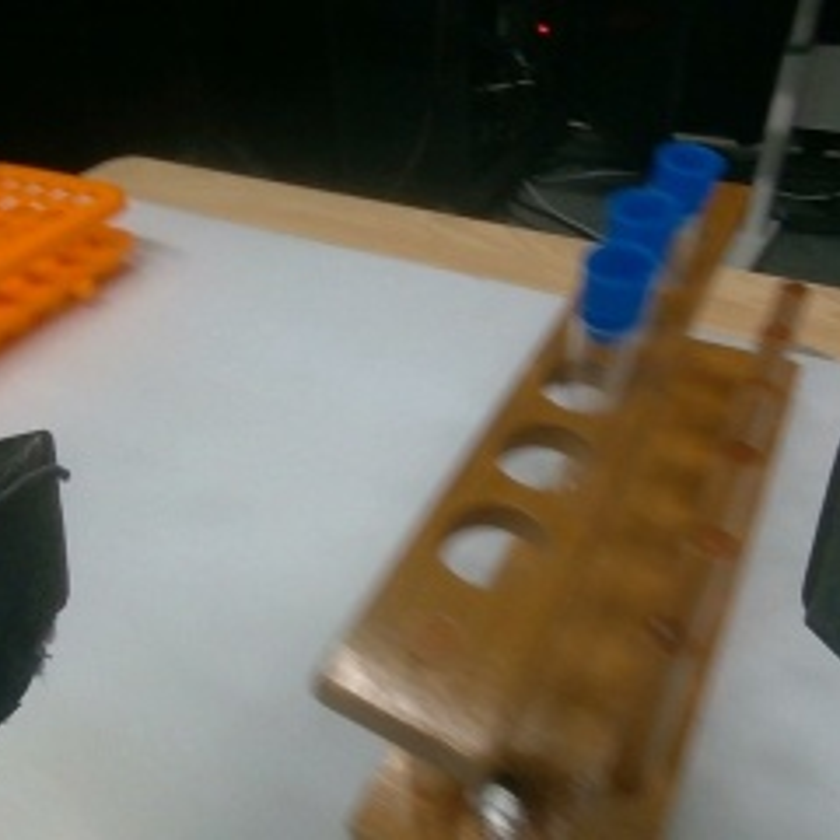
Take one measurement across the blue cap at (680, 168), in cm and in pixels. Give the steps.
True size ≈ 1.7 cm
Edges: (655, 152), (708, 187)
Size in the image = sqrt((708 - 655)^2 + (187 - 152)^2) = 64 px
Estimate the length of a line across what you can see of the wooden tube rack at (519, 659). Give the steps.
True size ≈ 6.6 cm
Edges: (449, 484), (735, 568)
Size in the image = sqrt((735 - 449)^2 + (568 - 484)^2) = 298 px
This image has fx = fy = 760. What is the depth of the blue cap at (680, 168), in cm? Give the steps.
Distance from the camera = focal length * true size / size in the image = 760 * 1.7 / 64 = 20.2 cm
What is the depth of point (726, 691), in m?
0.218
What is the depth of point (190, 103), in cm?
156.6
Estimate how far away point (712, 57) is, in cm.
182.5
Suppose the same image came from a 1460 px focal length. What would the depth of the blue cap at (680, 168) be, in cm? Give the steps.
Distance from the camera = focal length * true size / size in the image = 1460 * 1.7 / 64 = 38.8 cm
